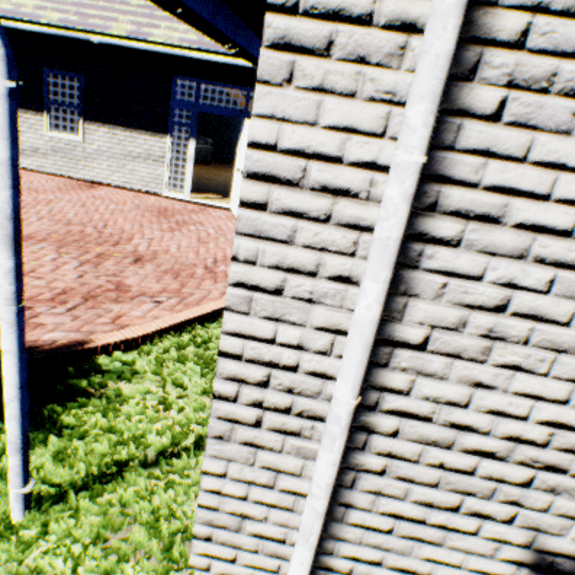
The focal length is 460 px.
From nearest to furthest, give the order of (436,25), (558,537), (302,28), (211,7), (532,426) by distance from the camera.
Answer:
(436,25), (302,28), (532,426), (558,537), (211,7)

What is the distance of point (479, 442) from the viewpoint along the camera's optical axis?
216 centimetres

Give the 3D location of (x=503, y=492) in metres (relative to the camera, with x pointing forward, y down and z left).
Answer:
(2.25, 0.97, -1.01)

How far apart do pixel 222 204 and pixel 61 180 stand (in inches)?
167

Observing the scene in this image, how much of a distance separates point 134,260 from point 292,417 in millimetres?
5708

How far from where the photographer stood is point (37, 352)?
13.8 ft

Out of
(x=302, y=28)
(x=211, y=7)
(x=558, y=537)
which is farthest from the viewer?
(x=211, y=7)

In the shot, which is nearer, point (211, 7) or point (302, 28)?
point (302, 28)

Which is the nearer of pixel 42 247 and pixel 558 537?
pixel 558 537

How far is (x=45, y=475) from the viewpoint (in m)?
2.95

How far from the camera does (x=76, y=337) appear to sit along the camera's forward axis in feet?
15.4

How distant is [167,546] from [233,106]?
66.9ft

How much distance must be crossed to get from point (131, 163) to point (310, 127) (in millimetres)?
11255

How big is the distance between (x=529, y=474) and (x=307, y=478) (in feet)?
3.37

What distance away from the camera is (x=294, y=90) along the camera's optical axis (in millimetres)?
1720

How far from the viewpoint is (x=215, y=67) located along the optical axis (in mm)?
10932

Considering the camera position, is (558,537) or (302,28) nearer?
(302,28)

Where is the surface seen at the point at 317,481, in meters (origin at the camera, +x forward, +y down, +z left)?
(2.18, 0.90, -0.13)

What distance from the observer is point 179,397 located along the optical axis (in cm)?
416

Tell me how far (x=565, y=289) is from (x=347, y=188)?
37.3 inches

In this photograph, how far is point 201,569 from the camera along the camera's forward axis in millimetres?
2625

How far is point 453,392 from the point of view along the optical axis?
209 centimetres

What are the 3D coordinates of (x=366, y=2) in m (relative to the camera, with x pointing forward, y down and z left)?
(1.61, -0.97, -0.27)
